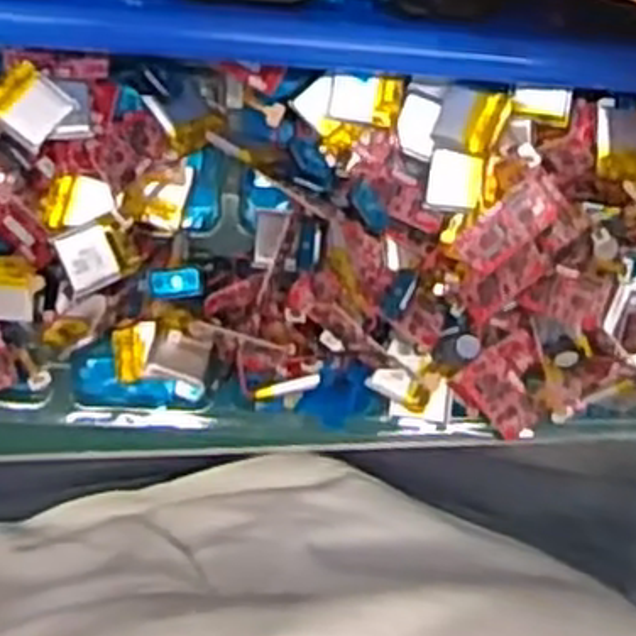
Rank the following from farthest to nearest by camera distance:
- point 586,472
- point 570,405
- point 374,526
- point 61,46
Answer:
point 586,472, point 374,526, point 570,405, point 61,46

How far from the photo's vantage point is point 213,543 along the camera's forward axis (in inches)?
19.28

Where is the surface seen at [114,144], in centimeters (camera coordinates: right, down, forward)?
(-5.7, -4.8, 31.4)

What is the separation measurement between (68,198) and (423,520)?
0.250 meters

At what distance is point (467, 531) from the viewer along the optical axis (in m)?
0.507

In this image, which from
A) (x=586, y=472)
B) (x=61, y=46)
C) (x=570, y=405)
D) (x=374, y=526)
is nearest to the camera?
(x=61, y=46)

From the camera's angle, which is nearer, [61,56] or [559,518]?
[61,56]

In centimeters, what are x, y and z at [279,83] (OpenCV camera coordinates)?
(-1.1, -6.9, 32.8)

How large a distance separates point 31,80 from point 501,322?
0.506 feet

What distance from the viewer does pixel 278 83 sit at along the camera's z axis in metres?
0.328

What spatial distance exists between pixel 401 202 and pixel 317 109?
0.037 meters

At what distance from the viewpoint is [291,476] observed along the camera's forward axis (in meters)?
0.512

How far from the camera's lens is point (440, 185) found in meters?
0.325

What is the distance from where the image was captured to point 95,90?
1.060 feet

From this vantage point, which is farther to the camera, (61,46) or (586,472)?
(586,472)

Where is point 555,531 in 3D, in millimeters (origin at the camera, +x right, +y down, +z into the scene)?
(117, 105, 551)

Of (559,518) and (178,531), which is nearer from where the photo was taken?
(178,531)

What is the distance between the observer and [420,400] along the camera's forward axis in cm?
34.5

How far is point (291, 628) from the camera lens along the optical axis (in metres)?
0.332

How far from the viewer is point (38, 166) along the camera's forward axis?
1.071ft

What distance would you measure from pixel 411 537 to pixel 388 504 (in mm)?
18

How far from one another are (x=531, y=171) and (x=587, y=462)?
0.900 ft

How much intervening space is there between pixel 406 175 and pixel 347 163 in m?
0.018
